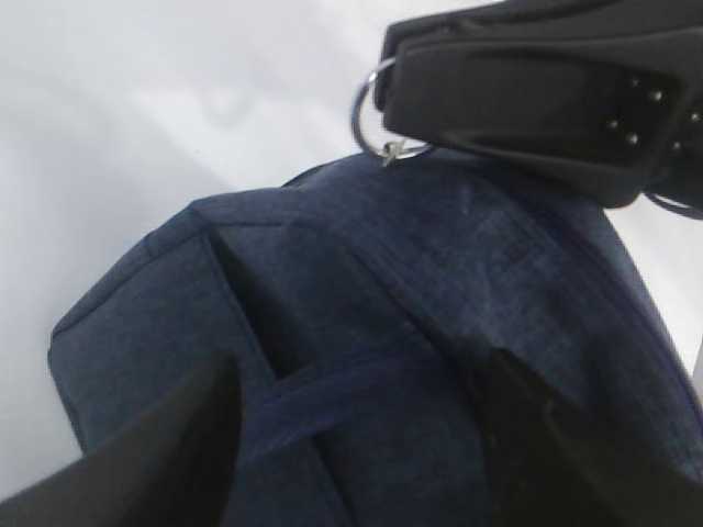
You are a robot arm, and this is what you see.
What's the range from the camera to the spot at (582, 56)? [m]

0.120 meters.

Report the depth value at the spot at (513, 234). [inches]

5.1 inches.

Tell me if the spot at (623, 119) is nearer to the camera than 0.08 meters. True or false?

False.

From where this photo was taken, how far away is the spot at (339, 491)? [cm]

12.7 centimeters.

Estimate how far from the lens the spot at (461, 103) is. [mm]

126 millimeters.

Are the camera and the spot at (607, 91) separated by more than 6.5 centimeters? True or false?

True.

